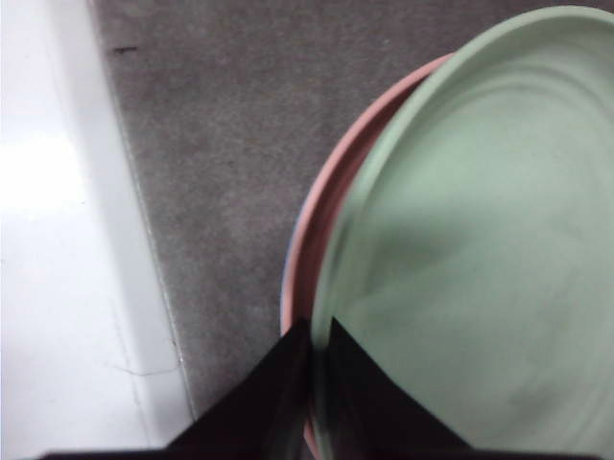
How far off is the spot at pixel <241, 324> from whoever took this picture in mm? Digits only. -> 170
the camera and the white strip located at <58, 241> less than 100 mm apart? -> No.
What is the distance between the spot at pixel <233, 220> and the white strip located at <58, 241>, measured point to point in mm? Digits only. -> 62
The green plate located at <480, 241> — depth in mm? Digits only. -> 160
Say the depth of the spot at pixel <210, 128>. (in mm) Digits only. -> 165
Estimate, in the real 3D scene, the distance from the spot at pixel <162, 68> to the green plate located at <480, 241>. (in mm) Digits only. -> 134
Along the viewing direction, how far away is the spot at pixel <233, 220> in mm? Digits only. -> 167
